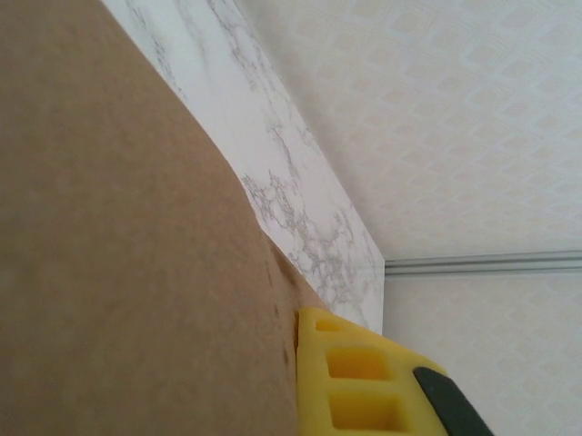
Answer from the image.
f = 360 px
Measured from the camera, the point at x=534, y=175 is 547 mm away.
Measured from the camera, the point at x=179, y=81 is 289 mm away.
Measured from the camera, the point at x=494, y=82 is 427 mm away.
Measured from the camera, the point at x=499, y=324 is 730 mm away.
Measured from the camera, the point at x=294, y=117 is 478 mm away.
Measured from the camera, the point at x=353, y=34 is 411 mm away.
